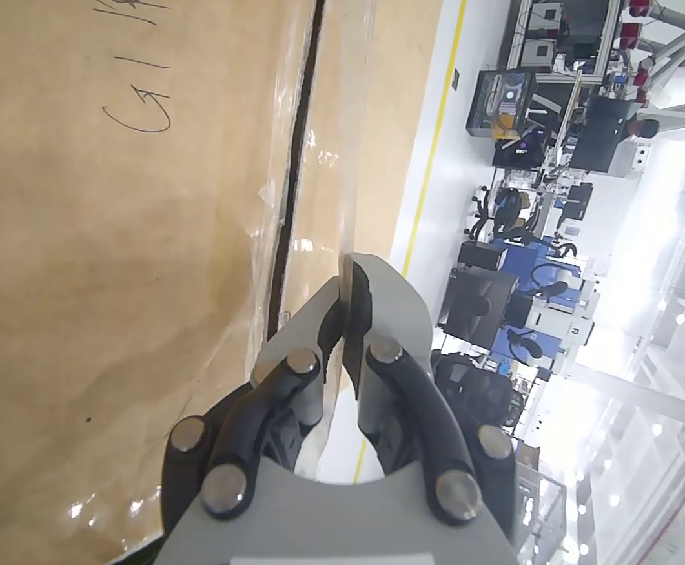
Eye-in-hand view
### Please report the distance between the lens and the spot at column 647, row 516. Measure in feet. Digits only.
13.2

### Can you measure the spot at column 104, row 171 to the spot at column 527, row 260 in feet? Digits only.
14.9

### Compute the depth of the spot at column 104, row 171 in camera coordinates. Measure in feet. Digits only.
0.3

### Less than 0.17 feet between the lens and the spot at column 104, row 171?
nope

